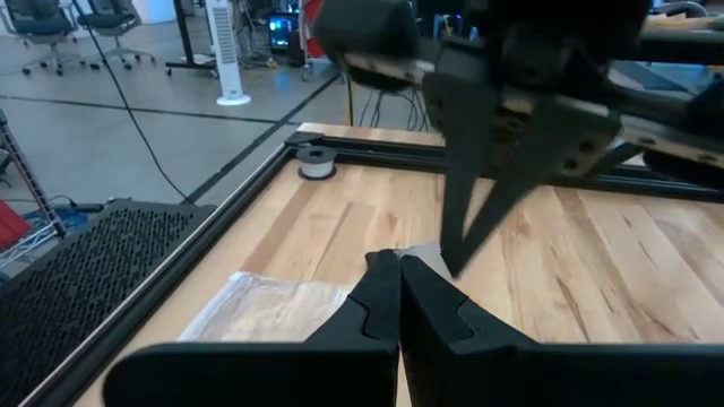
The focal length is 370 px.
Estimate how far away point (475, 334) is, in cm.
6.0
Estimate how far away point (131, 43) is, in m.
4.607
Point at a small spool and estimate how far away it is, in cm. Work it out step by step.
Location: (318, 170)
Endpoints: (301, 163), (333, 163)
Span in the image = 333 - 301 = 32 px
Actual span ≈ 5.3 cm
Depth = focal length × actual span / span in the image = 370 × 5.3 / 32 = 61.3 cm
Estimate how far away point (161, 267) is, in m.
0.408
